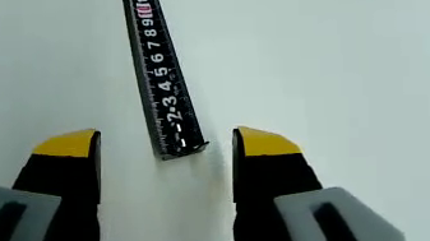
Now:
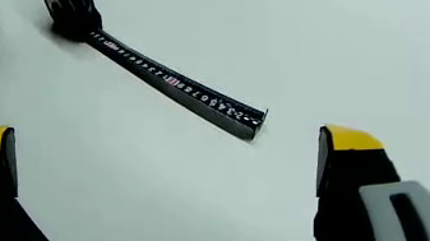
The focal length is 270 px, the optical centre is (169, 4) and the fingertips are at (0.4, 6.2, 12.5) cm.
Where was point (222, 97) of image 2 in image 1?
[177, 74]
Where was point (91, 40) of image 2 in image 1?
out of view
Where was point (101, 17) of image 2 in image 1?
out of view
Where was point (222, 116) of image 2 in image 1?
[150, 99]
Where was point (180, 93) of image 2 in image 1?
[136, 31]
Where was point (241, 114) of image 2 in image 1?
[178, 116]
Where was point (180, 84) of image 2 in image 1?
[148, 20]
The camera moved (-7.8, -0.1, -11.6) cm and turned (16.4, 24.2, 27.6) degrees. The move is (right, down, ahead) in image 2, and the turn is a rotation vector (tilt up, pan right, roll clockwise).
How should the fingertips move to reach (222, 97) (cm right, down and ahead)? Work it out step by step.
Match in image 1: (177, 74)
Lens distortion: small
Corrected for the turn = (177, 74) rotated by (-16.4, -24.2, -27.6) degrees = (115, 186)
Parallax in x = 115 − 222 = -107 px
Pixels from centre = 115 − 169 = -54 px
Depth = (focal length × move right − pixels from centre × move ahead) / parallax = (270 × (-7.8) − (-54) × (-11.6)) / (-107) = (-2106 − 626.4) / (-107) = -2732.4 / (-107) = 25.5 cm
Right of the camera ≈ 5.4 cm
Down from the camera ≈ 9.3 cm
Offset = (right, down, depth) − fingertips = (5.4, 9.3, 25.5) − (0.4, 6.2, 12.5) = (5.0, 3.1, 13.0) cm
Between the fingers? no
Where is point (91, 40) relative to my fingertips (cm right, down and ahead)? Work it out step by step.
Match in image 1: out of view, so can't triangulate
Estimated depth ≈ 34.0 cm
Right of the camera ≈ -10.2 cm
Down from the camera ≈ 4.7 cm
Offset = (right, down, depth) − fingertips = (-10.2, 4.7, 34.0) − (0.4, 6.2, 12.5) = (-10.6, -1.5, 21.5) cm
Between the fingers? no
